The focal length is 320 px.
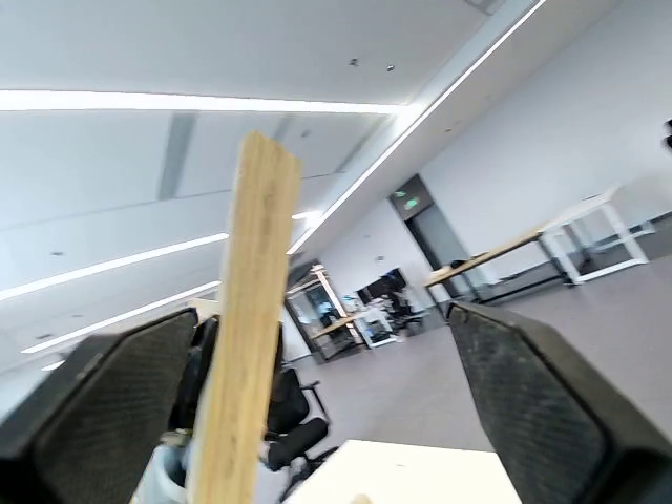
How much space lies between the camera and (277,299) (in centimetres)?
17.0

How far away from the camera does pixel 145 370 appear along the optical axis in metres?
0.07

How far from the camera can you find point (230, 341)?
15.8cm

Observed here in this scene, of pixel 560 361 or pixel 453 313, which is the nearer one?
pixel 560 361

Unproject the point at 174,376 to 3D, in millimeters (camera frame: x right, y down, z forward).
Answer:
(-39, 24, 80)

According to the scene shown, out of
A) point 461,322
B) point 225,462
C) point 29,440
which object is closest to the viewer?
point 29,440

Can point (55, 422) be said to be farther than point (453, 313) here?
No

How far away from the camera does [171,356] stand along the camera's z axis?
7.9 centimetres

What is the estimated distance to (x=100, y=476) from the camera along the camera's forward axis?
0.05 m

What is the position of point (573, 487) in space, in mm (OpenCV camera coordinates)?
(41, 34, 53)

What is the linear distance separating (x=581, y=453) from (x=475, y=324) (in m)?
0.04

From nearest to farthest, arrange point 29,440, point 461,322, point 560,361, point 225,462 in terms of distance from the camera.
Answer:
point 29,440 → point 560,361 → point 461,322 → point 225,462

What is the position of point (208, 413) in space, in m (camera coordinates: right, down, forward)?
(-0.059, 0.064, 0.155)

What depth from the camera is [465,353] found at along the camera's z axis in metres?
0.09

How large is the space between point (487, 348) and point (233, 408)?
12.8 centimetres

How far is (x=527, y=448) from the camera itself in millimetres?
64

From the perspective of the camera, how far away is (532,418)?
63 millimetres

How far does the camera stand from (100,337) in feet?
0.20

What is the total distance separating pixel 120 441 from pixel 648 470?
0.279 ft

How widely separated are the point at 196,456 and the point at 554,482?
15.2 cm

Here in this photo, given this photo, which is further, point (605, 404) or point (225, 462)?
point (225, 462)

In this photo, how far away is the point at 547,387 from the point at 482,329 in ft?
0.07
